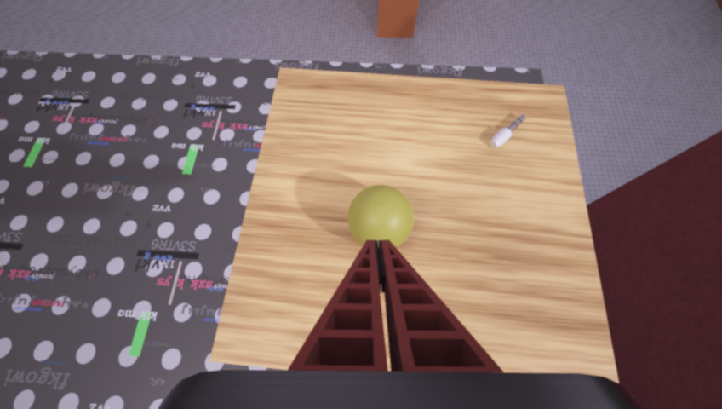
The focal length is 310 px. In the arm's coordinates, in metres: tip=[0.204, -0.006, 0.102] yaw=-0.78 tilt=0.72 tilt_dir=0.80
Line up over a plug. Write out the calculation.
Plug: at (506, 132)
Spot straight below the gripper: (372, 281)
Gap right in the picture ≈ 0.137 m
Gap up in the picture ≈ 0.149 m
Picture right, in the arm's axes = (cos(yaw), sin(yaw)) = (cos(-0.78), sin(-0.78)) = (0.711, -0.703)
Picture up, in the arm's axes = (-sin(yaw), cos(yaw)) = (0.703, 0.711)
Move = gap right × picture right + gap up × picture up = 0.137 × (0.711, -0.703) + 0.149 × (0.703, 0.711) = (0.202, 0.010) m
Goal = tip + move = (0.204, -0.006) + (0.202, 0.010) = (0.406, 0.004) m
Length of the move = √(0.202² + 0.010²) = 0.202 m
Lined up already (within 0.02 m)? 0.202 ≥ 0.02, so no
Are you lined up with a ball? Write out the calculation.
Ball: at (381, 215)
Spot straight below the gripper: (372, 281)
Gap right in the picture ≈ 0.005 m
Gap up in the picture ≈ 0.043 m
Picture right, in the arm's axes = (cos(yaw), sin(yaw)) = (cos(-0.78), sin(-0.78)) = (0.711, -0.703)
Picture up, in the arm's axes = (-sin(yaw), cos(yaw)) = (0.703, 0.711)
Move = gap right × picture right + gap up × picture up = 0.005 × (0.711, -0.703) + 0.043 × (0.703, 0.711) = (0.034, 0.027) m
Goal = tip + move = (0.204, -0.006) + (0.034, 0.027) = (0.238, 0.021) m
Length of the move = √(0.034² + 0.027²) = 0.043 m
Lined up (within 0.02 m)? 0.043 ≥ 0.02, so no
